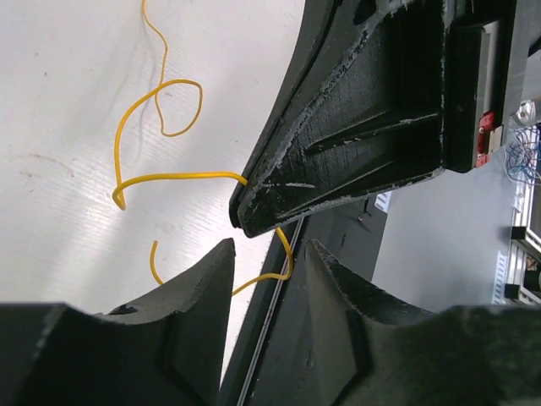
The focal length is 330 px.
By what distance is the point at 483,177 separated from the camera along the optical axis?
2.129 ft

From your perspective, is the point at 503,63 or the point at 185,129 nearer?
the point at 503,63

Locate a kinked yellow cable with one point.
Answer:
[182,175]

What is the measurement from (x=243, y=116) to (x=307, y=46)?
0.258 meters

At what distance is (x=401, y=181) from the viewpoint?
0.418 feet

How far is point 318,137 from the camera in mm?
116

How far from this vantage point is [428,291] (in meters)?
0.525

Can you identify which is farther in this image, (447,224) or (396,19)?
(447,224)

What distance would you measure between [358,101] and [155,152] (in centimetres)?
24.4

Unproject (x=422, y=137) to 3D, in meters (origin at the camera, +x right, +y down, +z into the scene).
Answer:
(0.057, -0.027, 0.127)

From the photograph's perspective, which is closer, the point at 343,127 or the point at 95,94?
the point at 343,127

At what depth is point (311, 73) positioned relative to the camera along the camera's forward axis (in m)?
0.114

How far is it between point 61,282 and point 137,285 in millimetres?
59

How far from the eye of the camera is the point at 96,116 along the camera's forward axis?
290 millimetres

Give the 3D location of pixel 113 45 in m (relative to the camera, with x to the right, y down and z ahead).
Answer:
(-0.146, -0.150, 0.302)

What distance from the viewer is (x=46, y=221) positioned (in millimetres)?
264

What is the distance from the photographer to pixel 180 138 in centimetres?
33.0

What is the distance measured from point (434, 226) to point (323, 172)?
0.494m
